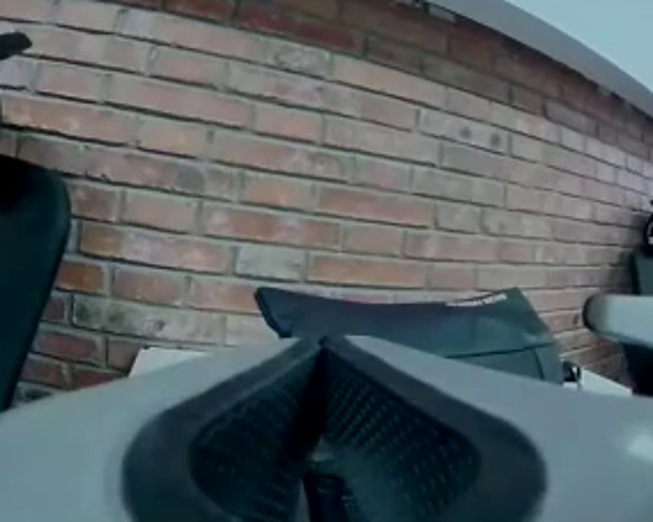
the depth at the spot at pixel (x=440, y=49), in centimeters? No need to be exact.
58cm
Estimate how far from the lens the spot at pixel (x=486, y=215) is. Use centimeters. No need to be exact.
68cm
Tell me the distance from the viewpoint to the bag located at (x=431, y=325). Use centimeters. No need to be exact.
29cm
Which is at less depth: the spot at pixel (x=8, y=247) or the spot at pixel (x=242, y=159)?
The spot at pixel (x=8, y=247)
